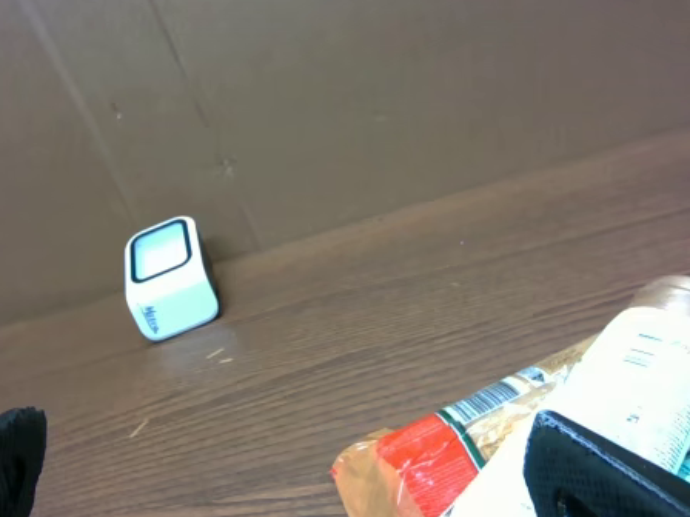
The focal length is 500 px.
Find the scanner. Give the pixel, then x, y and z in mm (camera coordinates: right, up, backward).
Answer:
(171, 277), at (-183, -20, -510)

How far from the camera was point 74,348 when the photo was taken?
1.885 ft

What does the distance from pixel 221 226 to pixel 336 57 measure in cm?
25.6

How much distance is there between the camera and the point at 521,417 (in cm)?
27.5

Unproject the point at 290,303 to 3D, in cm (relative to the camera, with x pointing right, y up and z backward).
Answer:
(-5.8, -4.7, -51.3)

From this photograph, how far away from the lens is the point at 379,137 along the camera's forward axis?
0.592 meters

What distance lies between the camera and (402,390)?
14.32 inches

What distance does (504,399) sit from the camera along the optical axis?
0.288m

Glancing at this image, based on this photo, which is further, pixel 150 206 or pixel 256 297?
pixel 150 206

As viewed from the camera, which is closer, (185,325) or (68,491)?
(68,491)

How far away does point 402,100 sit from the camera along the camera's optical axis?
1.879ft

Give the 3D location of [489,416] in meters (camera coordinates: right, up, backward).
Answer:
(0.076, -0.085, -0.281)

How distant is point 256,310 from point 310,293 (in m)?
0.061

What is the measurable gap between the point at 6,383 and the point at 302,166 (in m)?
0.441

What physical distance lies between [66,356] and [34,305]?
8.39 inches

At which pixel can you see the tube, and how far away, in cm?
(656, 357), 24.2 cm

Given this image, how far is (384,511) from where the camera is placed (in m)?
0.260

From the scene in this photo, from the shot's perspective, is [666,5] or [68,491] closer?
[68,491]

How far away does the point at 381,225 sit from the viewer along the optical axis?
60.9 centimetres
